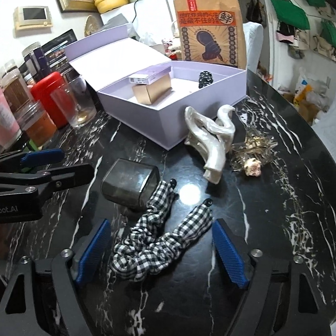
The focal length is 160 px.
> In three-dimensional space, how far apart are the smoky dark cuff at x=131, y=185 and the black-and-white checked scrunchie at x=160, y=243 (cm)? Round it.
5
> Say how much deeper the spot at x=66, y=136 sits than the smoky dark cuff at x=131, y=185. Give it in cm. Round it.
18
> What's the camera's distance to the black-and-white checked scrunchie at x=160, y=243 (cm)? Round it.
11
> What's the range from the camera to the spot at x=125, y=130 (cm)? Round it.
26
> So which is further, the spot at x=150, y=81 or the spot at x=190, y=198?
spot at x=150, y=81
> If you stretched a string from the spot at x=125, y=130 straight to the spot at x=184, y=241, how long would it be (cm)? Round it.
21
